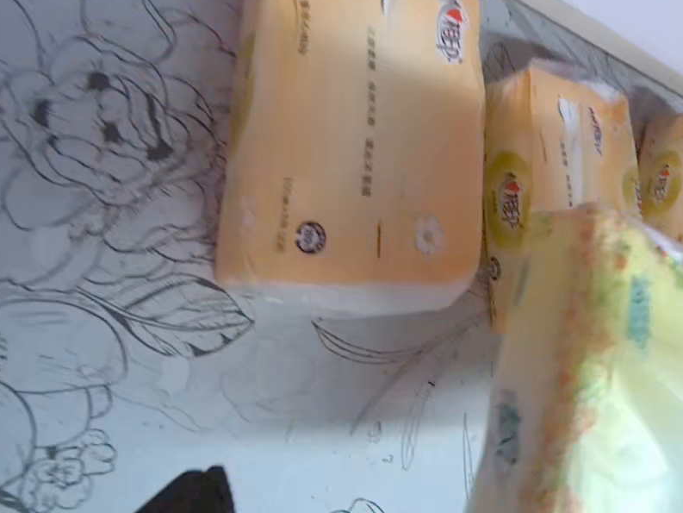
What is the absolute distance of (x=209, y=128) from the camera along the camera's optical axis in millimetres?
243

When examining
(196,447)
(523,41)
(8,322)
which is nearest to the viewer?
(8,322)

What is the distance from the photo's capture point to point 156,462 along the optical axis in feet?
0.768

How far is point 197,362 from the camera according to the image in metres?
0.240

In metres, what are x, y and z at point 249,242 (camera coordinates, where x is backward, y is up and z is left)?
(-0.210, 0.006, 0.028)

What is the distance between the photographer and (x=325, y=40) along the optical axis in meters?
0.219

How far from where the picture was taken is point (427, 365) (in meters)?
0.284

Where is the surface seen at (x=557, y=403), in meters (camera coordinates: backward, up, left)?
(-0.136, -0.033, -0.052)

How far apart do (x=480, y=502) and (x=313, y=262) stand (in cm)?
9.5

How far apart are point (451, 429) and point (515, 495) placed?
0.148 metres

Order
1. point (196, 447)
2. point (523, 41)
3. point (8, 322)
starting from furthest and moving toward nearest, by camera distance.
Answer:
point (523, 41)
point (196, 447)
point (8, 322)

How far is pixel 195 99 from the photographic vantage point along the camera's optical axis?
24.1 centimetres

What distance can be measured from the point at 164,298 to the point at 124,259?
18 millimetres

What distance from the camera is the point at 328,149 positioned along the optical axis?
0.720 ft

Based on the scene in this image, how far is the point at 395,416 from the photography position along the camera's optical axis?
0.276 metres

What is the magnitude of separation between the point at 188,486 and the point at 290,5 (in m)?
0.164

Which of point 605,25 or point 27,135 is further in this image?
point 605,25

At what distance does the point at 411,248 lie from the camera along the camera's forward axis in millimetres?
232

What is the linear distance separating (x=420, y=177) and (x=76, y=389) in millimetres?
131

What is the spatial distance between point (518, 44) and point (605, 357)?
0.771 ft

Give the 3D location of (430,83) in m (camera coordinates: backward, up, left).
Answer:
(-0.236, 0.068, -0.037)

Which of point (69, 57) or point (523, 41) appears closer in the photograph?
point (69, 57)
